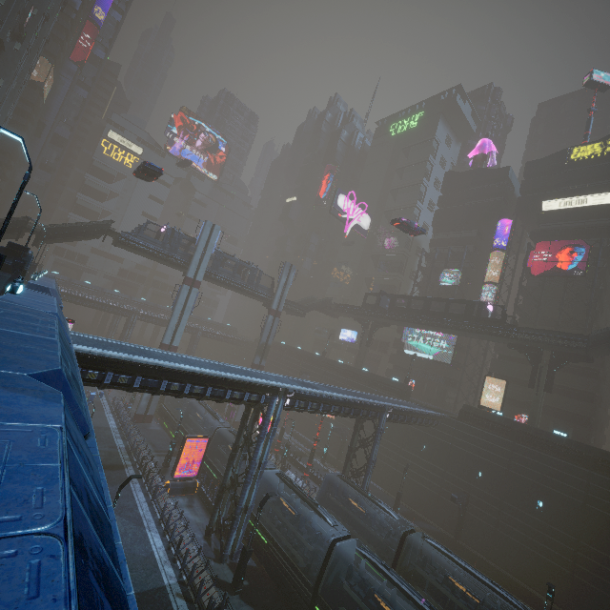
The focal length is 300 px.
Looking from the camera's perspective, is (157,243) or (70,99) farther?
(70,99)

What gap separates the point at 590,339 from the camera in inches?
1218

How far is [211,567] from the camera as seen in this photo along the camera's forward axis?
59.1 feet

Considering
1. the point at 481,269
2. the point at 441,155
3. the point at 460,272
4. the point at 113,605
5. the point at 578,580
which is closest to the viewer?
the point at 113,605

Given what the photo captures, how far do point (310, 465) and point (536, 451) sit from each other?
23.7 m

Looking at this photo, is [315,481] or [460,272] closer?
[315,481]

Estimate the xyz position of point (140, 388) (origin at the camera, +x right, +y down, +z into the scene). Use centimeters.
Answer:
(-884, 448, 1639)

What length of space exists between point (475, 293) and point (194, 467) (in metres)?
52.4

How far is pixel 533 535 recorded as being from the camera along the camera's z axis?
29.2 meters

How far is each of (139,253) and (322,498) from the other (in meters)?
35.0

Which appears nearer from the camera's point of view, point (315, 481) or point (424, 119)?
point (315, 481)

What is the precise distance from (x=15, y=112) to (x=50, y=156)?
12853 millimetres

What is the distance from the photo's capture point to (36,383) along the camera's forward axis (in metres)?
3.00

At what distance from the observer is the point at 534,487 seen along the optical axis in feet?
99.0

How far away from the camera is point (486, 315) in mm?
43469

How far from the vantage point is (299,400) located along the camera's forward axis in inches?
910

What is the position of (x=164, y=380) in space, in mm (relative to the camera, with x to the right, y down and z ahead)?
(-7620, 4107, 16531)

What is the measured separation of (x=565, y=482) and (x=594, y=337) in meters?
14.5

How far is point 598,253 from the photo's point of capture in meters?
39.5

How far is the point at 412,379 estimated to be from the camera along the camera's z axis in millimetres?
53906

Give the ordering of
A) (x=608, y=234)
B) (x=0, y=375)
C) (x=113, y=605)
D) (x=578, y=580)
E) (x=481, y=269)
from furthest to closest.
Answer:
(x=481, y=269)
(x=608, y=234)
(x=578, y=580)
(x=0, y=375)
(x=113, y=605)

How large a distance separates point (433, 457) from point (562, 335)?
20.2 meters

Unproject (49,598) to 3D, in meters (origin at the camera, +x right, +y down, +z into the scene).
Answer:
(-0.92, 1.05, 1.10)
